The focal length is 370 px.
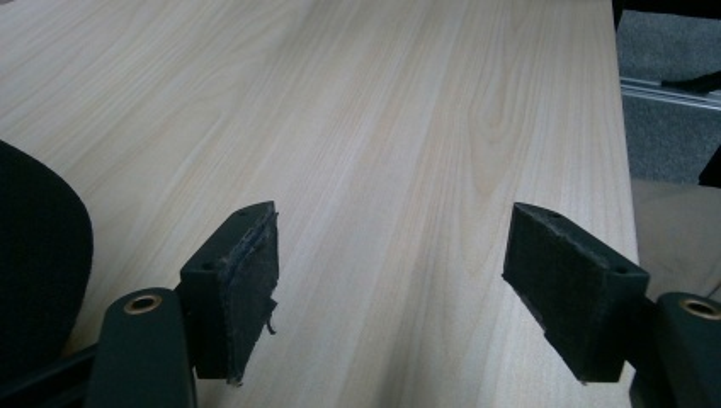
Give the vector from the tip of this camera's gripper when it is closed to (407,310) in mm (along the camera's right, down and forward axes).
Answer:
(10, 36, 39)

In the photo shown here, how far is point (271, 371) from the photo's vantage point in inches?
5.57

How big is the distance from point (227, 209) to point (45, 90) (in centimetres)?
17.8

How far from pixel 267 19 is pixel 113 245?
0.674 feet

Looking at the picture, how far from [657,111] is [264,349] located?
1405mm

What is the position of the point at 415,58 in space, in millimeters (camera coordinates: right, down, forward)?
(38, -100, 252)

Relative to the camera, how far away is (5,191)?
0.108 m

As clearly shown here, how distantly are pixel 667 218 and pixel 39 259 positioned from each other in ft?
1.192

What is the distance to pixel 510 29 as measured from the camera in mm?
267

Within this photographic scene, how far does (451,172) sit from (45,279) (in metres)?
0.167

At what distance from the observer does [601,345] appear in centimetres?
7.1

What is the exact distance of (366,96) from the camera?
23.1 cm

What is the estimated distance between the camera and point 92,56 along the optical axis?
270 mm

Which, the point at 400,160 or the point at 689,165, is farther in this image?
the point at 689,165

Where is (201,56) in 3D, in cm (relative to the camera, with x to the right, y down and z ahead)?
(-11.4, -10.6, 26.3)

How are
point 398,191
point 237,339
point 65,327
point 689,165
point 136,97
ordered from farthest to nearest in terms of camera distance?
point 689,165 → point 136,97 → point 398,191 → point 65,327 → point 237,339

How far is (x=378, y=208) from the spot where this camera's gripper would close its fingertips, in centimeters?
6.9

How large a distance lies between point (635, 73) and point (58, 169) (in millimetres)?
1567

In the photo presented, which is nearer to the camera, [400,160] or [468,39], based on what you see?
[400,160]

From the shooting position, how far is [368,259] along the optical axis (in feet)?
0.547

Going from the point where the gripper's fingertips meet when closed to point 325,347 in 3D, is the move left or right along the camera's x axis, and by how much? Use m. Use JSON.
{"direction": "left", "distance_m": 0.023}

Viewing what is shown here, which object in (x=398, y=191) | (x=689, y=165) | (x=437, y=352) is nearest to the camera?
(x=437, y=352)

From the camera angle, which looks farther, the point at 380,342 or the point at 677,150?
the point at 677,150

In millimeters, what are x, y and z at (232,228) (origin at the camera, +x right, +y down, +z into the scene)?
(-30, 6, 85)

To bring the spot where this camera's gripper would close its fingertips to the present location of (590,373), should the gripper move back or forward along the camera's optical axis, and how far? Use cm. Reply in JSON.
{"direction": "back", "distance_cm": 4.1}

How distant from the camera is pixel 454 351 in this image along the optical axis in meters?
0.143

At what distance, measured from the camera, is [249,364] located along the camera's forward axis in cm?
14.3
